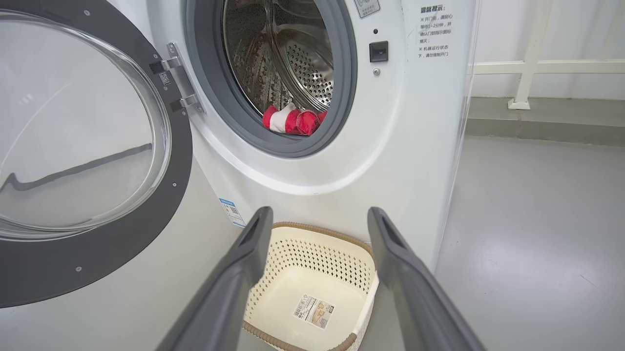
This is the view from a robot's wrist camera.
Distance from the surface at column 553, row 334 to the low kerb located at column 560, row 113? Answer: 812 mm
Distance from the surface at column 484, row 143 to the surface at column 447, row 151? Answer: 756 mm
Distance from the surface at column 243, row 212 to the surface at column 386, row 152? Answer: 465 mm
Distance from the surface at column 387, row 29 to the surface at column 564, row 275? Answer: 592 mm
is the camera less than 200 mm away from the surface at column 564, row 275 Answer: no
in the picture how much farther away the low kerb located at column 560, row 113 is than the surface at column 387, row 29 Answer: 558 mm
